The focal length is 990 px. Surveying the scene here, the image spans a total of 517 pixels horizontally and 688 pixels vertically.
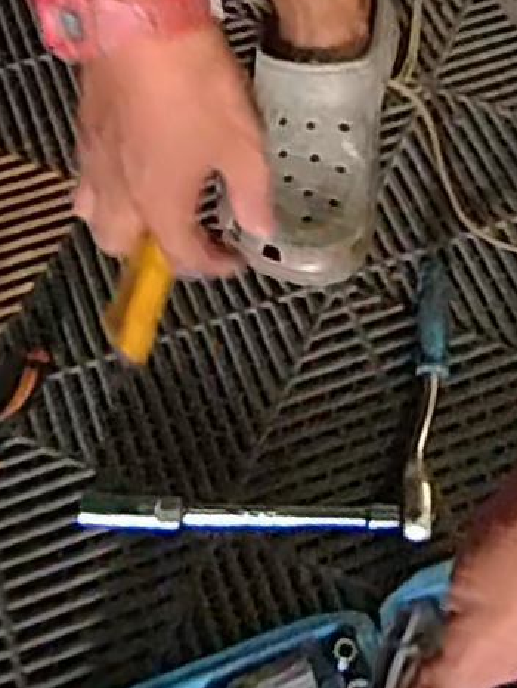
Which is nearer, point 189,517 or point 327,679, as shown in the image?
point 327,679

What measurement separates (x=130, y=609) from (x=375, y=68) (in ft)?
1.352

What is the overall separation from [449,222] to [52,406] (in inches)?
12.68

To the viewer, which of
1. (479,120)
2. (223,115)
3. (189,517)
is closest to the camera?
(223,115)

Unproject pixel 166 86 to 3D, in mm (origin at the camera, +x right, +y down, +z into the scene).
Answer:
(-41, -116, 438)

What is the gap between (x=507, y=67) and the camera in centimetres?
80.7

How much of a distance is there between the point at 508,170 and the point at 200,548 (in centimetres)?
37.1

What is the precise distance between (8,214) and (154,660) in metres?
0.347

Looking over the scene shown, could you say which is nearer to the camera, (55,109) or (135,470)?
(135,470)

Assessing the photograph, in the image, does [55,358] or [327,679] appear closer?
[327,679]

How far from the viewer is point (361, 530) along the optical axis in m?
0.644

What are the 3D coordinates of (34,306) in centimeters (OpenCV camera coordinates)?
(-16.1, -2.8, 72.4)

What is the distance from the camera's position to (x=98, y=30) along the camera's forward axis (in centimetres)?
41.3

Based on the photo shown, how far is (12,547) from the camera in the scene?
2.134 feet

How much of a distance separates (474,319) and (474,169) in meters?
0.132

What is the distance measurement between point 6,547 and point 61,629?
0.207 feet

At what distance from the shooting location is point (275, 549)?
0.650 metres

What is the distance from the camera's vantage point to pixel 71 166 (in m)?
0.783

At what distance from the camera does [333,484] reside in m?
0.670

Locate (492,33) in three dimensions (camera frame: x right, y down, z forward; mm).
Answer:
(201, -267, 824)

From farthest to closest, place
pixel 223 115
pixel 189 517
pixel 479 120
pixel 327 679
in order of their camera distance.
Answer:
pixel 479 120
pixel 189 517
pixel 327 679
pixel 223 115

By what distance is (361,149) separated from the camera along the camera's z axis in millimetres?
709

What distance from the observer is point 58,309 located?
0.723 meters
